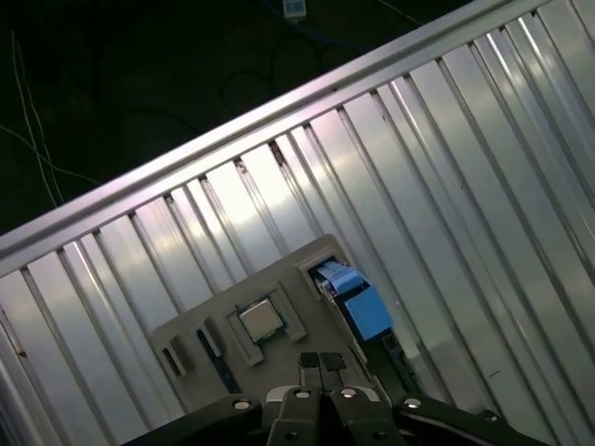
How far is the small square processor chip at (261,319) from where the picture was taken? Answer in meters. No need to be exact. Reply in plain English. The small square processor chip at (261,319) has a depth from the camera of 0.35 m.
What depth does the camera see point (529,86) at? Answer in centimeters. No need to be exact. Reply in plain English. In camera coordinates, point (529,86) has a depth of 40 cm.
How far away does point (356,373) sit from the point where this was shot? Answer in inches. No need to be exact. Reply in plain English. Point (356,373) is at a depth of 14 in.
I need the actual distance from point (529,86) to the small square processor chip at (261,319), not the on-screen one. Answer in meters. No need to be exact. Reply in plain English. A straight line from point (529,86) to the small square processor chip at (261,319) would be 0.38 m long.
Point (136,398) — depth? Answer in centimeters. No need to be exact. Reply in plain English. The camera sees point (136,398) at a depth of 37 cm.
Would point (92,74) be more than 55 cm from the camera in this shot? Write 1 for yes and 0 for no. 1
